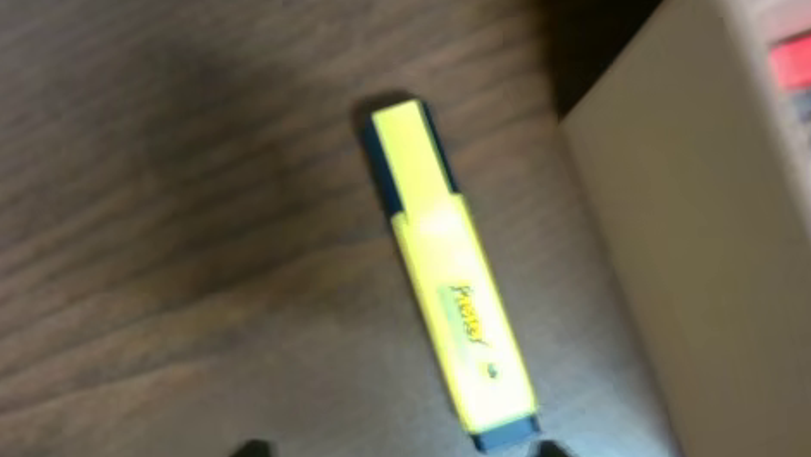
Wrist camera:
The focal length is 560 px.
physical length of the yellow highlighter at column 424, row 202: 11.6 centimeters.
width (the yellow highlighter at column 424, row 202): 2.4 centimeters.
